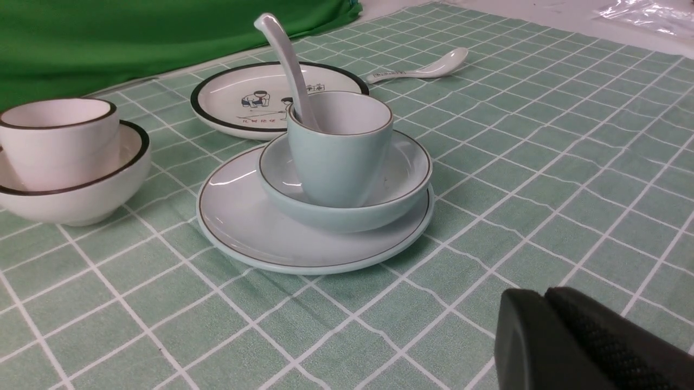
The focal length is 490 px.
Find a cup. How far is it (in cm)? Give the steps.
Pixel: (338, 153)
Edge pixels: (290, 149), (389, 149)
Apparent span = 389 - 290 = 99 px
Real span: about 6.8 cm
Distance = focal length * real span / apparent span = 490 * 6.8 / 99 = 33.7 cm
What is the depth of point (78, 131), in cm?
32.6
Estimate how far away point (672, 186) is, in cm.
42.6
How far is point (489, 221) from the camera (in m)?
0.385
